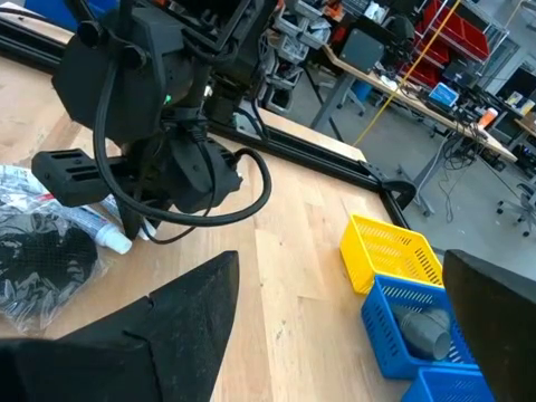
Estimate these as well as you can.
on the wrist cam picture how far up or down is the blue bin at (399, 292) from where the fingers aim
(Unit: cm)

down: 21.6

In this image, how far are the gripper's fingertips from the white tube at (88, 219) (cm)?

31.8

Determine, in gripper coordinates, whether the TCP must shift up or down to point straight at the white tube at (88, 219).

down

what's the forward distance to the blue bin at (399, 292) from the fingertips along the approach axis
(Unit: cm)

30.0

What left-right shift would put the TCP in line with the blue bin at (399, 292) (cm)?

right: 11.0

